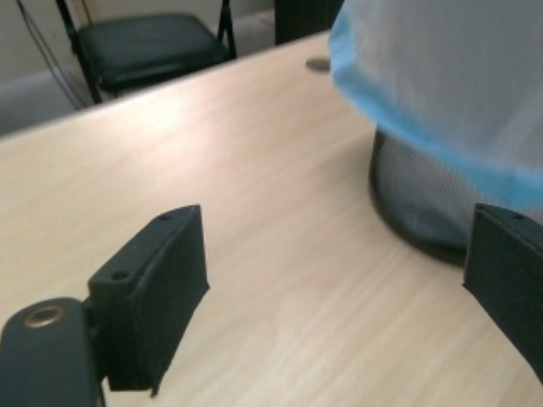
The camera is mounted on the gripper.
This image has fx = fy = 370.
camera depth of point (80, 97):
146 centimetres
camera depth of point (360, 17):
28 centimetres
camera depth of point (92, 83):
110 centimetres
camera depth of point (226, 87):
50 centimetres
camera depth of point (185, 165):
39 centimetres
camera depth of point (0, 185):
37 centimetres
